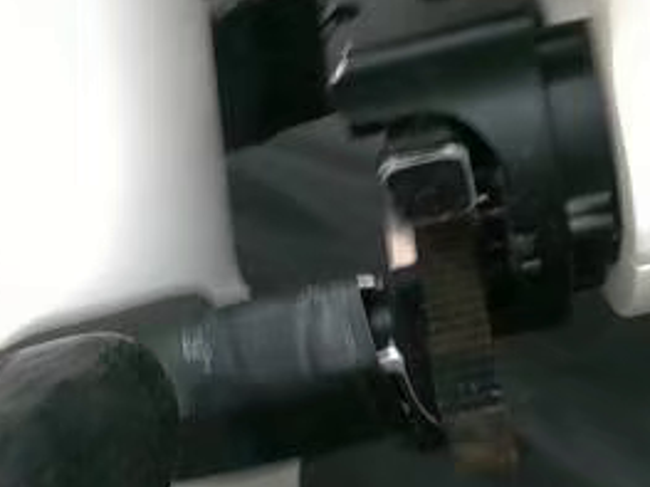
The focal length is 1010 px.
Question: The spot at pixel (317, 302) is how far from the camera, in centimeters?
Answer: Approximately 12.2 cm.

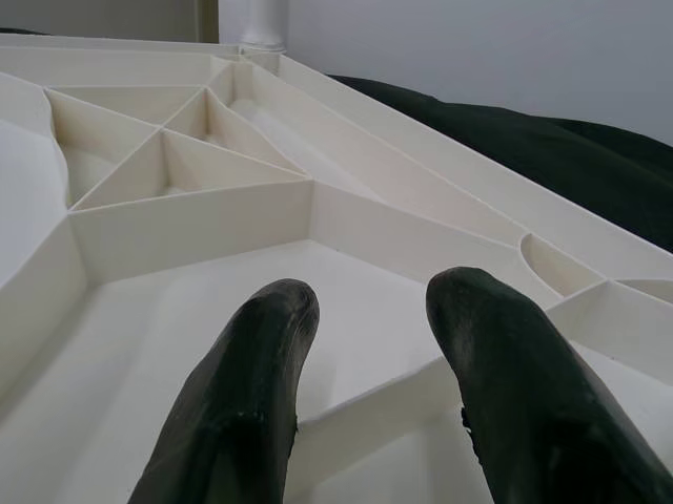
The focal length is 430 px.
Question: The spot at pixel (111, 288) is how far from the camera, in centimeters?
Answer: Approximately 15.8 cm.

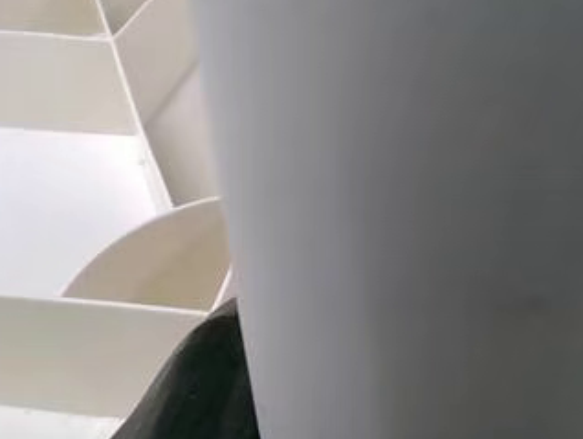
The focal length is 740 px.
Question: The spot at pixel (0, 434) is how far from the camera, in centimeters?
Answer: Approximately 16.3 cm.

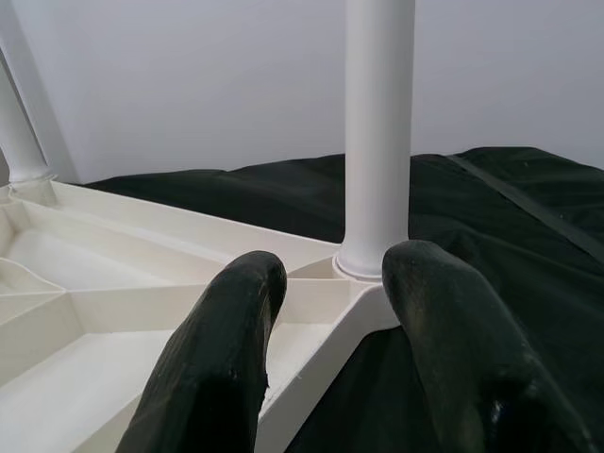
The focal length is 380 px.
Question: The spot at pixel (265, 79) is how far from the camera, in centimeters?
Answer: Approximately 48.9 cm.

